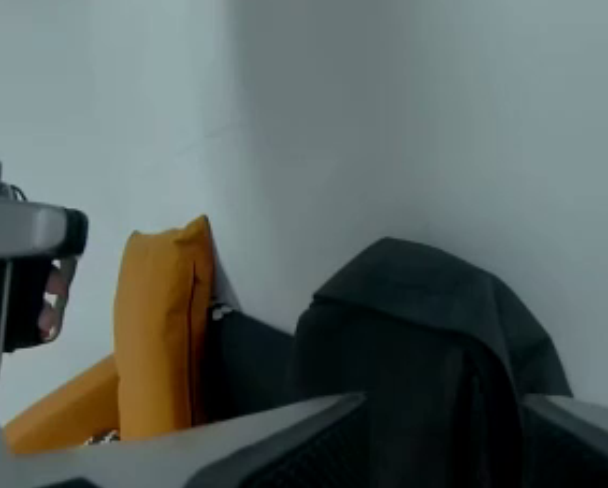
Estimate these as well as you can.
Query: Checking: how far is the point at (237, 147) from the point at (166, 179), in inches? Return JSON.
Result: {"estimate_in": 10.6}
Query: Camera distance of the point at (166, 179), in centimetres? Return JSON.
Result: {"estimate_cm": 61.3}
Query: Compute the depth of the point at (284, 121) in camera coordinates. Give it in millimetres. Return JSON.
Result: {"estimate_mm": 315}
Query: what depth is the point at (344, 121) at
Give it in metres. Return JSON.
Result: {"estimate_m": 0.251}
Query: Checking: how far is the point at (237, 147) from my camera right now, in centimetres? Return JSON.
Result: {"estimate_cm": 40.2}
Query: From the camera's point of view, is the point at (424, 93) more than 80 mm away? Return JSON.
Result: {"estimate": true}
